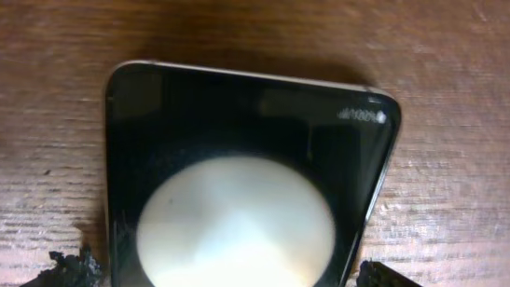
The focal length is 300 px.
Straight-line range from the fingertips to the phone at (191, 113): 0.053 meters.
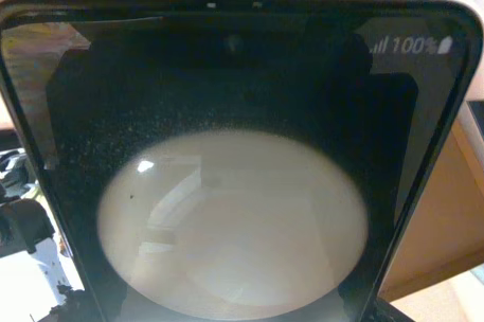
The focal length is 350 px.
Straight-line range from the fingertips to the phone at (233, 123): 0.057 meters.
